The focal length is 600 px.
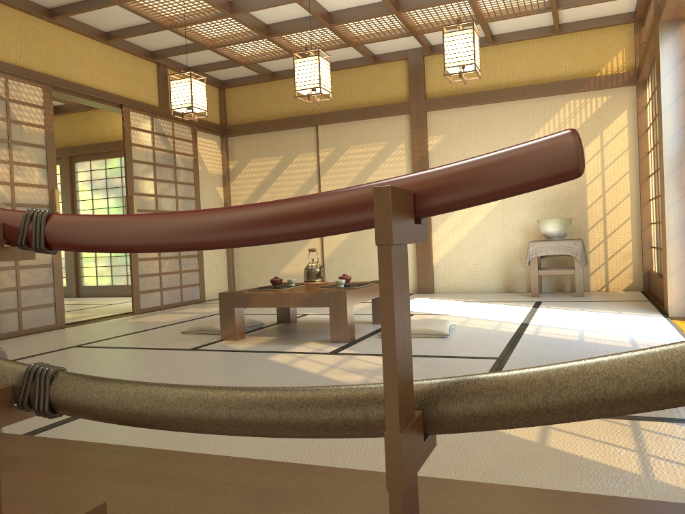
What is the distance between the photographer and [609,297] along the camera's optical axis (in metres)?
6.06

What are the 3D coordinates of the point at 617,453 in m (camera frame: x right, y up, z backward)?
(0.83, -0.59, -1.83)

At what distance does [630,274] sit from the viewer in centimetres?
661

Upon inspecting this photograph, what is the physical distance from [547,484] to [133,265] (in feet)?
18.6

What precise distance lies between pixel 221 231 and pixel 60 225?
0.30 meters

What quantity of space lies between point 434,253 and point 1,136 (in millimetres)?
4730

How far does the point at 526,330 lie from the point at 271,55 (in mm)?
4714

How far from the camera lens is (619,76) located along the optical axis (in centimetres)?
651

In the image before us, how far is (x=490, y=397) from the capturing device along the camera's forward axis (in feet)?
2.33

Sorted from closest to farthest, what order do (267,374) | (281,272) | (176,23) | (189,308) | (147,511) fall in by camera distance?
(147,511) → (267,374) → (176,23) → (189,308) → (281,272)

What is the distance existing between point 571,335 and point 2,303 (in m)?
4.49

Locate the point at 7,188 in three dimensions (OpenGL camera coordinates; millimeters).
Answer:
(-2854, 581, -5147)

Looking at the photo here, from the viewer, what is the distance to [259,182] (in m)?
8.32

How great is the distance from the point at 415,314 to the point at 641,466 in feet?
12.0

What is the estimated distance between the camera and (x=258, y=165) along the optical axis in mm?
8309

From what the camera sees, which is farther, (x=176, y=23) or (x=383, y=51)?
(x=383, y=51)

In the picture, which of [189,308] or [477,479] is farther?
[189,308]

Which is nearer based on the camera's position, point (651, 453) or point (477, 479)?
point (477, 479)

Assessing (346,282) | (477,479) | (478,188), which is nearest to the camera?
(478,188)

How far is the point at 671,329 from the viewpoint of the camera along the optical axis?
3963mm

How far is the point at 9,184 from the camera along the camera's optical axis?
516 cm

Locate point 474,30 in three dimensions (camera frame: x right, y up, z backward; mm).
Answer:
(905, 1552, -4143)

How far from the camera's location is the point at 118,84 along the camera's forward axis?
6.56 metres
